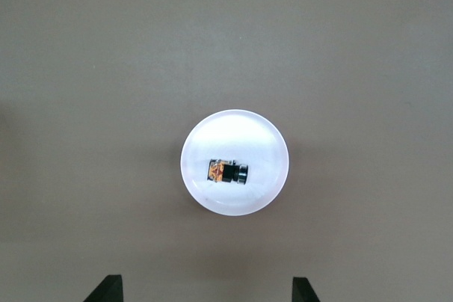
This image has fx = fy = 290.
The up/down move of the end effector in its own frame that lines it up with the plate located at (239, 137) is 9.2cm up.
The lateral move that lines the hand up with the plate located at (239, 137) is 3.2cm to the right.
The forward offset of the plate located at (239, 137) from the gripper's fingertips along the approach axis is 35.0cm.
